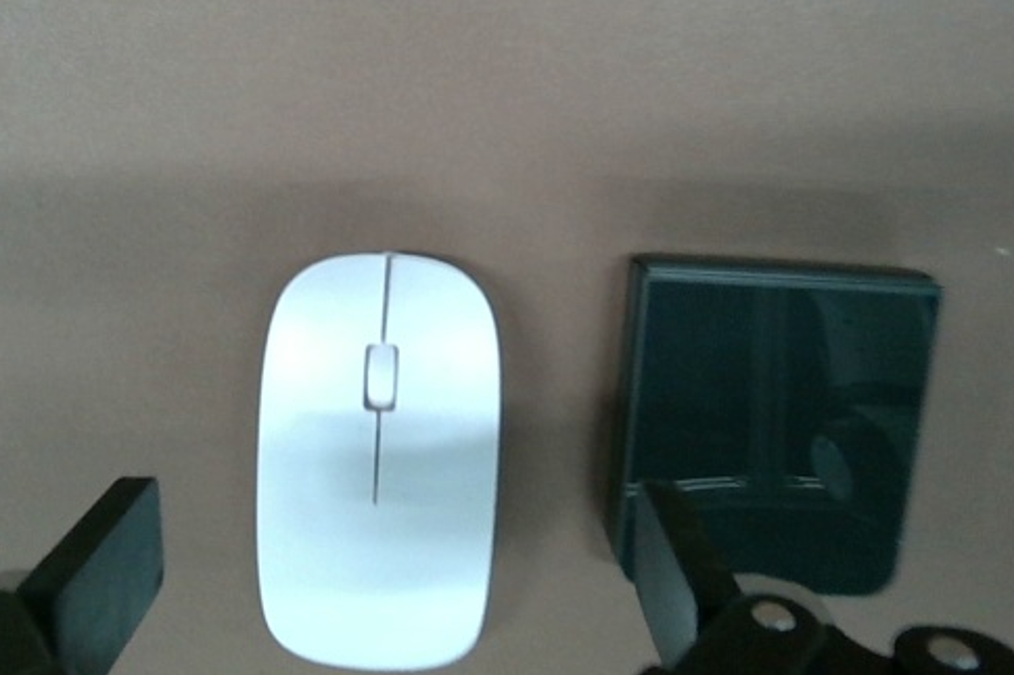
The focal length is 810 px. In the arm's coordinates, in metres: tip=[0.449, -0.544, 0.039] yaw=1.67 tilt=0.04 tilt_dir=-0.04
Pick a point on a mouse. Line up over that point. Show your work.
Mouse: pixel (381, 360)
Where the gripper would land: (406, 476)
Error right in the picture ≈ -0.004 m
Error up in the picture ≈ 0.028 m
Picture right, in the arm's axes = (cos(yaw), sin(yaw)) = (cos(1.67), sin(1.67)) = (-0.099, 0.995)
Picture up, in the arm's axes = (-sin(yaw), cos(yaw)) = (-0.995, -0.099)
Move = error right × picture right + error up × picture up = -0.004 × (-0.099, 0.995) + 0.028 × (-0.995, -0.099) = (-0.027, -0.007) m
Goal = tip + move = (0.449, -0.544) + (-0.027, -0.007) = (0.422, -0.551) m
Length of the move = √((-0.027)² + (-0.007)²) = 0.028 m
Lined up already (within 0.02 m)? 0.028 ≥ 0.02, so no
